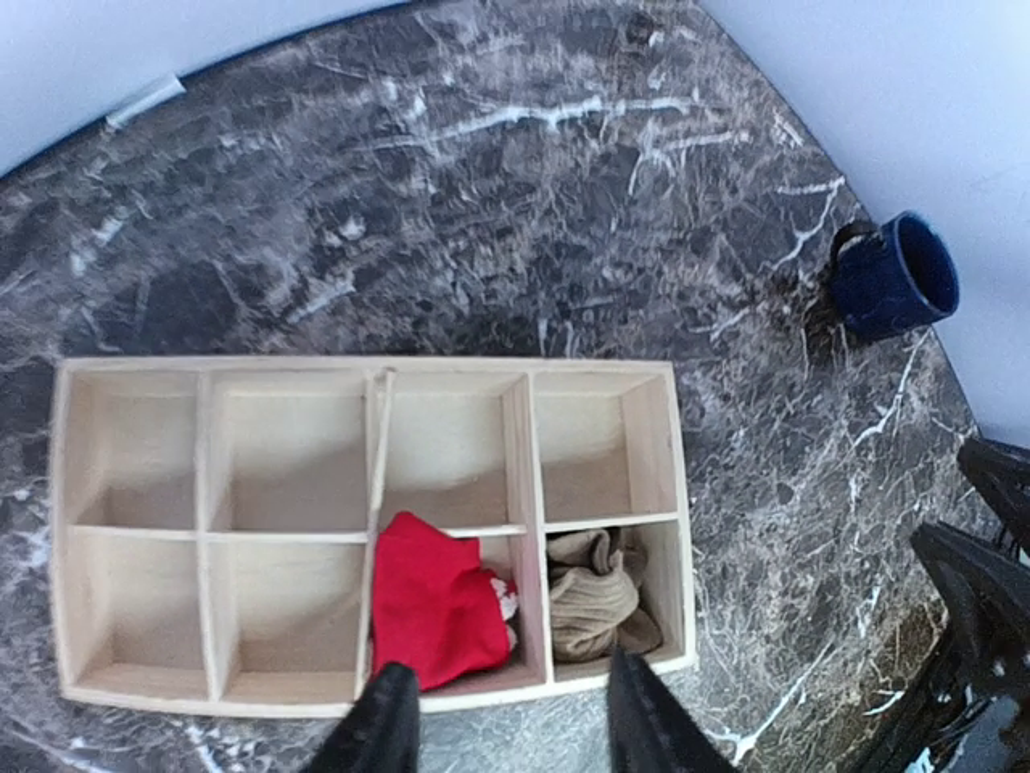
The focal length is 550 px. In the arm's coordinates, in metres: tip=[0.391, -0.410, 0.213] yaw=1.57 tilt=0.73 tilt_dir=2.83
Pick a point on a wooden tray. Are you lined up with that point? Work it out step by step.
Wooden tray: at (227, 491)
Where the gripper would land if it went straight down: (419, 597)
Gap right in the image ≈ -0.094 m
Gap up in the image ≈ 0.046 m
Image right, in the arm's axes = (cos(yaw), sin(yaw)) = (cos(1.57), sin(1.57)) = (0.001, 1.000)
Image up, in the arm's axes = (-sin(yaw), cos(yaw)) = (-1.000, 0.001)
Move = gap right × image right + gap up × image up = -0.094 × (0.001, 1.000) + 0.046 × (-1.000, 0.001) = (-0.046, -0.094) m
New position = tip + move = (0.391, -0.410) + (-0.046, -0.094) = (0.345, -0.504) m
Length of the move = √((-0.046)² + (-0.094)²) = 0.105 m
Lined up (within 0.02 m)? 0.105 ≥ 0.02, so no
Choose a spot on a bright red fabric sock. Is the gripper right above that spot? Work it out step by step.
Bright red fabric sock: at (438, 624)
Where the gripper would land if it went straight down: (419, 597)
Gap right in the image ≈ 0.009 m
Gap up in the image ≈ -0.013 m
Image right, in the arm's axes = (cos(yaw), sin(yaw)) = (cos(1.57), sin(1.57)) = (0.001, 1.000)
Image up, in the arm's axes = (-sin(yaw), cos(yaw)) = (-1.000, 0.001)
Move = gap right × image right + gap up × image up = 0.009 × (0.001, 1.000) + (-0.013) × (-1.000, 0.001) = (0.013, 0.009) m
New position = tip + move = (0.391, -0.410) + (0.013, 0.009) = (0.404, -0.401) m
Length of the move = √(0.013² + 0.009²) = 0.016 m
Lined up (within 0.02 m)? 0.016 < 0.02, so yes
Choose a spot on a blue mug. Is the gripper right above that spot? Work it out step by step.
Blue mug: at (895, 281)
Where the gripper would land if it went straight down: (419, 597)
Gap right in the image ≈ 0.332 m
Gap up in the image ≈ 0.185 m
Image right, in the arm's axes = (cos(yaw), sin(yaw)) = (cos(1.57), sin(1.57)) = (0.001, 1.000)
Image up, in the arm's axes = (-sin(yaw), cos(yaw)) = (-1.000, 0.001)
Move = gap right × image right + gap up × image up = 0.332 × (0.001, 1.000) + 0.185 × (-1.000, 0.001) = (-0.185, 0.332) m
New position = tip + move = (0.391, -0.410) + (-0.185, 0.332) = (0.206, -0.078) m
Length of the move = √((-0.185)² + 0.332²) = 0.380 m
Lined up (within 0.02 m)? 0.380 ≥ 0.02, so no
